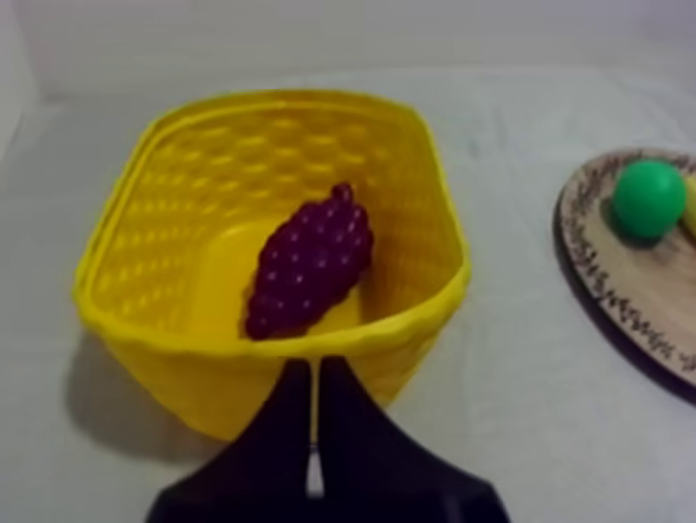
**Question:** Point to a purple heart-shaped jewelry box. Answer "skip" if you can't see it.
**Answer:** skip

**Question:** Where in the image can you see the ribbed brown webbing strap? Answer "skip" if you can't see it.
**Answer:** skip

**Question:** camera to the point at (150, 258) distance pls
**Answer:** 13.2in

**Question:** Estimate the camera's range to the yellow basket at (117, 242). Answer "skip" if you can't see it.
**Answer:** 11.3in

